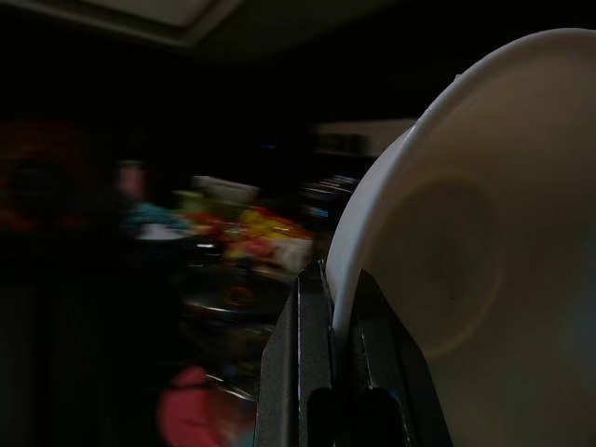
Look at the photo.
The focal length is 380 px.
The point at (61, 298) to the point at (72, 359), how far? (in inches) Answer in JSON. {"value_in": 6.1}
Guess how far the point at (371, 342) is from the lens. (in inches) Answer in JSON. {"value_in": 2.7}
Could you estimate how far the white bowl at (466, 270) is from the camera? (in inches) Answer in JSON. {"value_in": 5.6}
From where this photo was taken, how far away is the point at (539, 140)? (in inches) Answer in JSON. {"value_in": 4.6}
Looking at this photo, is the point at (382, 345) or the point at (61, 298) farther from where the picture was taken? Answer in JSON. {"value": "point at (61, 298)"}
The point at (72, 359) farther than the point at (467, 181) by? (in inches) Answer in JSON. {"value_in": 30.4}
